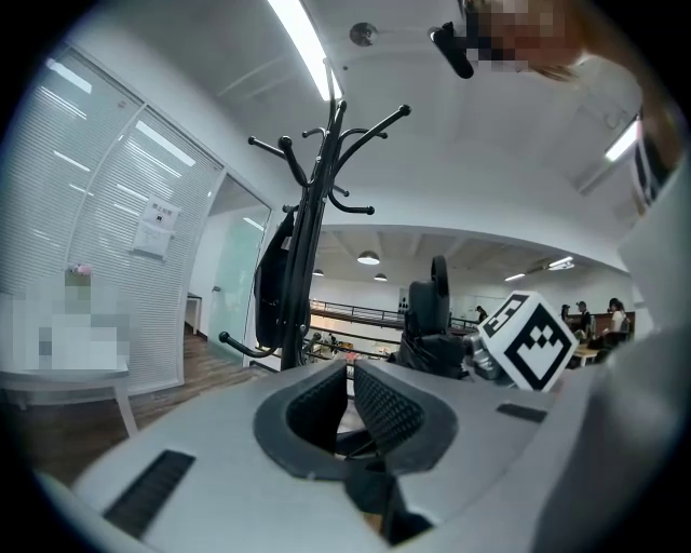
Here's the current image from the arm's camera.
Question: In three-dimensional space, how far apart are point <357, 160> and point <241, 359>? Measure in feet.
Answer: roughly 11 ft

Question: what is distance of point <368, 177> to the camera
Measure in feet.
Answer: roughly 7 ft

Question: From where this photo was taken, how far away is point <366, 170>? Measure in feet.
Answer: roughly 7 ft

Question: Need to know how much deeper point <241, 359> is than point <479, 350>. Measure in feet.
Answer: roughly 6 ft

Question: dist point <316, 338> to point <479, 350>? Measure in feet.
Answer: roughly 1 ft

Question: Okay, point <316, 338> versus point <417, 339>: which one's closer to the camera?
Answer: point <417, 339>

